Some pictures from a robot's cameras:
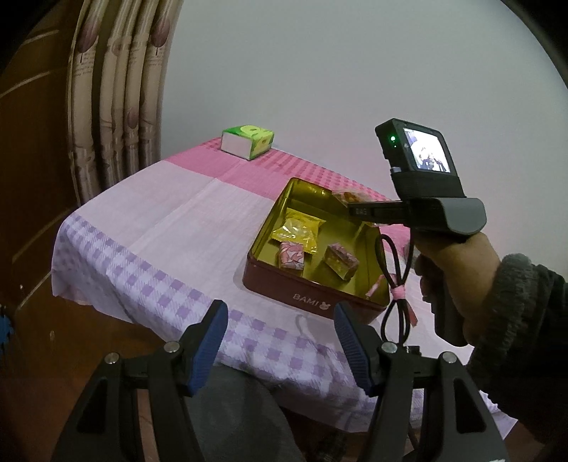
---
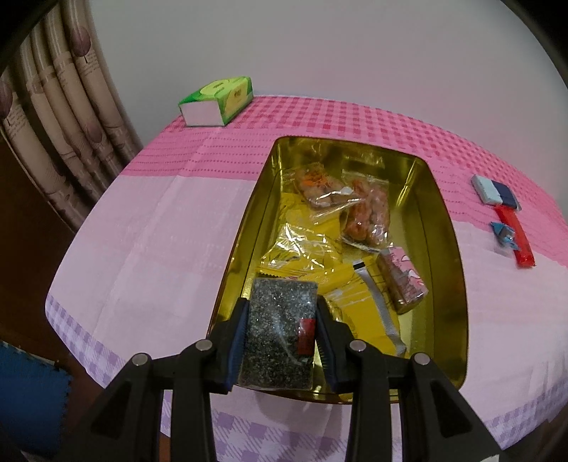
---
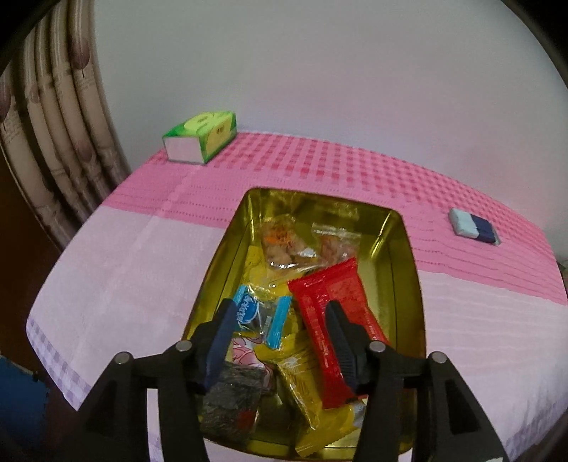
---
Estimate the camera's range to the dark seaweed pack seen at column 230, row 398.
roughly 10.8 centimetres
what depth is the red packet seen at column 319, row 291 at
roughly 17.0 centimetres
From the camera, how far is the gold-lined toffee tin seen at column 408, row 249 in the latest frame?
roughly 18.7 centimetres
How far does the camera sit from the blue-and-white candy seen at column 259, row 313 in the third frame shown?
roughly 15.9 centimetres
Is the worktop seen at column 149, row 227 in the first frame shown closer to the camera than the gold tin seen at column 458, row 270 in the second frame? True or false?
false
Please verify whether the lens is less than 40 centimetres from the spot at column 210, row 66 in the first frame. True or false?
false
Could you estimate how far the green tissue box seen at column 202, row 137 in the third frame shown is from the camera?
roughly 32.7 centimetres
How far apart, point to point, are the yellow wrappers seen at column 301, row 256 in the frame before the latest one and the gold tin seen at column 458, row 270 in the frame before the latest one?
roughly 13.3 centimetres
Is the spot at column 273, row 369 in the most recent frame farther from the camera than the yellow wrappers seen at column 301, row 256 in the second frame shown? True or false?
false
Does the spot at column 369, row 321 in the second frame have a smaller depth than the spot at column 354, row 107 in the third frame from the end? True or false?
true
